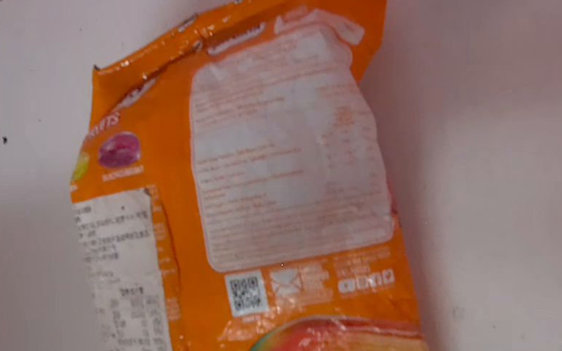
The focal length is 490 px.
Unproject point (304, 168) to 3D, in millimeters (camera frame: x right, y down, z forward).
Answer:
(7, -1, 139)

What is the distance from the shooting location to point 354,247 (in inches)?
5.32

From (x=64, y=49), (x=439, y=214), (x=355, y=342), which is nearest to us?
(x=355, y=342)

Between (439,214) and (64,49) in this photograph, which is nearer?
(439,214)

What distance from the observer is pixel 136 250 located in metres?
0.16

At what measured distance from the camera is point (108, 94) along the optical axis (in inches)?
7.29

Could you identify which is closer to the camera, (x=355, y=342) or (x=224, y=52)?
(x=355, y=342)

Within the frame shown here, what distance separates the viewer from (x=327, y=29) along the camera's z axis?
0.472ft

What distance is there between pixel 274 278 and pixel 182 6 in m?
0.14

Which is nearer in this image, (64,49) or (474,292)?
(474,292)

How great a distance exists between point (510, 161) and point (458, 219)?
23 millimetres

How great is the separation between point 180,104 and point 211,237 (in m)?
0.04

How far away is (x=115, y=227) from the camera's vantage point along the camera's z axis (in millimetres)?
166

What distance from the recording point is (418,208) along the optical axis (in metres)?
0.16

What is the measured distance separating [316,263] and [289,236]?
0.01 meters

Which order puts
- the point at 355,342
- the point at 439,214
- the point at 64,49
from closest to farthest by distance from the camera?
1. the point at 355,342
2. the point at 439,214
3. the point at 64,49

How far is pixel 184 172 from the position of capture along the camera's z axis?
15.3 centimetres

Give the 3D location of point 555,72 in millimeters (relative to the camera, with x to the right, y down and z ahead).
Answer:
(82, -28, 140)

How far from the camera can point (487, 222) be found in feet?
0.48

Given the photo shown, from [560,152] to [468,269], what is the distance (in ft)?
0.14

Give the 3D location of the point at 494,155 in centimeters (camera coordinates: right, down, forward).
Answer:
(6.7, -0.5, 14.7)

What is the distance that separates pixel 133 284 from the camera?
163 mm

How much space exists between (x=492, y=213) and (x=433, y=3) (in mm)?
68
